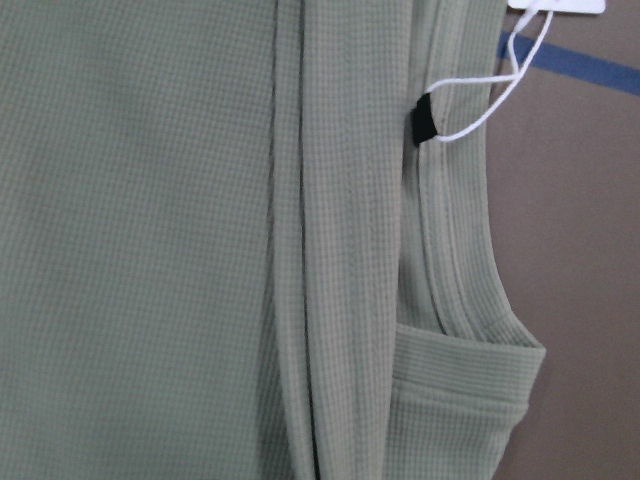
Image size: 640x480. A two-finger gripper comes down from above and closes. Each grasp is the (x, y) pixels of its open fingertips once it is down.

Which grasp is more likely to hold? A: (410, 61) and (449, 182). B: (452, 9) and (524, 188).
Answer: A

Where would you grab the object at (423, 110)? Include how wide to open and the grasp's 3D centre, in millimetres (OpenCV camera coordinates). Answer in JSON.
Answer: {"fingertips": [[390, 31], [464, 213]], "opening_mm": 66, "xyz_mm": [36, -39, 156]}

